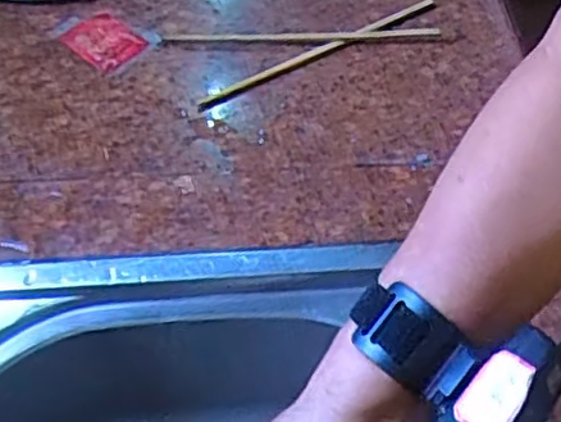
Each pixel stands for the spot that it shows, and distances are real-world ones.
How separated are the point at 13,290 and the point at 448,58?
379 mm

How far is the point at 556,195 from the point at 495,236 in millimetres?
34

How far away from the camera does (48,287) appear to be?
1.636ft

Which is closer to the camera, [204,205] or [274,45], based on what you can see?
[204,205]

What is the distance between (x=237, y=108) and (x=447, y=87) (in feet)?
0.566

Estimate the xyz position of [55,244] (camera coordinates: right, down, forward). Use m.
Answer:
(-0.150, 0.021, 0.515)

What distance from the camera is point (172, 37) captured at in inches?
24.63

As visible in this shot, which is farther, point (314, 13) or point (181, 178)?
point (314, 13)

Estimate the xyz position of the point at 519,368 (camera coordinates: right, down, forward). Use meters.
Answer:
(0.102, 0.067, 0.320)

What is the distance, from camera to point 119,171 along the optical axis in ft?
1.794

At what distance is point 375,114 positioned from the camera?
0.575m

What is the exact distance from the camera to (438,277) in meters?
0.335

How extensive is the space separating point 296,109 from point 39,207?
0.659 feet

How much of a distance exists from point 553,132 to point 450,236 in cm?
6.6

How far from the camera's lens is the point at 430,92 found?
0.591 metres

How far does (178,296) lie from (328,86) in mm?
209

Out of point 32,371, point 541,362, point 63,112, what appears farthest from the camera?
point 63,112

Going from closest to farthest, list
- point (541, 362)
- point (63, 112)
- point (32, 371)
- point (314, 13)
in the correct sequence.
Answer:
point (541, 362)
point (32, 371)
point (63, 112)
point (314, 13)

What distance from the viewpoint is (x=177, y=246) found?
20.18 inches

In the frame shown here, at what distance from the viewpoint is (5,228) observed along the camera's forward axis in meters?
0.523

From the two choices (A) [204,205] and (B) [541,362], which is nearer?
(B) [541,362]

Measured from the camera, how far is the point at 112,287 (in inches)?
19.73

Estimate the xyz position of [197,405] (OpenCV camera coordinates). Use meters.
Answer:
(-0.062, 0.147, 0.593)
